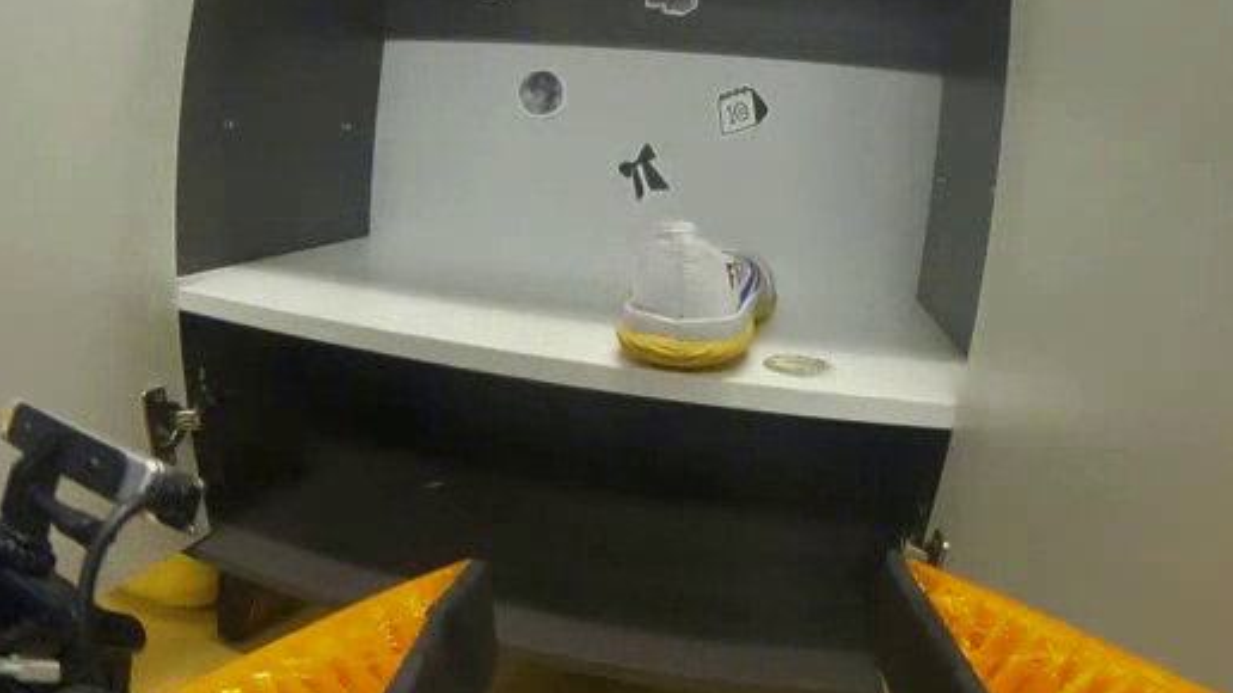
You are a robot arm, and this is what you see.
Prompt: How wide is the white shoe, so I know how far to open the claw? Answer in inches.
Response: 2.6 inches

